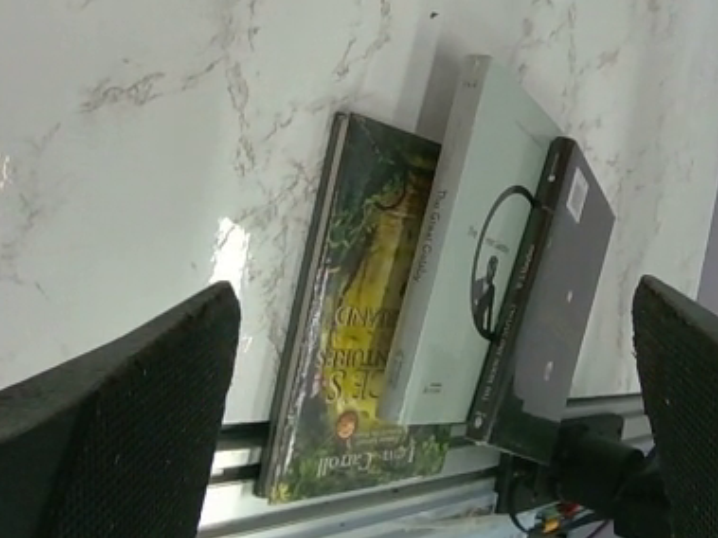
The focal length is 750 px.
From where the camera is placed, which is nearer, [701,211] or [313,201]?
[313,201]

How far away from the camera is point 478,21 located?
1.576ft

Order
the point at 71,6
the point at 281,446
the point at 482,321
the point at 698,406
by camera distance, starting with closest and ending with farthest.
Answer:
the point at 698,406, the point at 71,6, the point at 281,446, the point at 482,321

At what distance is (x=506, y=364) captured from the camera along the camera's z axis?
1.616 feet

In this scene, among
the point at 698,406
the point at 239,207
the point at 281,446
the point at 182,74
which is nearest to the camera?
the point at 698,406

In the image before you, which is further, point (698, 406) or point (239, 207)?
point (239, 207)

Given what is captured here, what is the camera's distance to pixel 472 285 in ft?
1.503

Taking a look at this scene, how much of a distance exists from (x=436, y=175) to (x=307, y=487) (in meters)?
0.191

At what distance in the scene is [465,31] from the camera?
0.473 metres

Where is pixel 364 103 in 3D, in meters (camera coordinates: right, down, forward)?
(0.004, -0.096, 0.426)

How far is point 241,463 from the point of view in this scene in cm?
41.6

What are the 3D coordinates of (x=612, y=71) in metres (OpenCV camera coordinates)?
(0.220, -0.172, 0.614)

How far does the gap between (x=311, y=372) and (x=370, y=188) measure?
107 millimetres

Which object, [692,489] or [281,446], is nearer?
[692,489]

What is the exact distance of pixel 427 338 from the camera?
42.4 centimetres

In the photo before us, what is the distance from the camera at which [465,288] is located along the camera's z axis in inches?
17.70

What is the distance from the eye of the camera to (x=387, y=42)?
0.428m

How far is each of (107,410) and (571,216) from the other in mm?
475

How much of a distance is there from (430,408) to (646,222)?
38.2 centimetres

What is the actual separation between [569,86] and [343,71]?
0.240 metres

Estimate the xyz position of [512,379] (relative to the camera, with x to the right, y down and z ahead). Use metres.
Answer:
(0.103, 0.074, 0.498)

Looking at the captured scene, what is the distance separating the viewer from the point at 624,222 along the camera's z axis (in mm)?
678

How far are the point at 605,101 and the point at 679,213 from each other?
0.214 metres
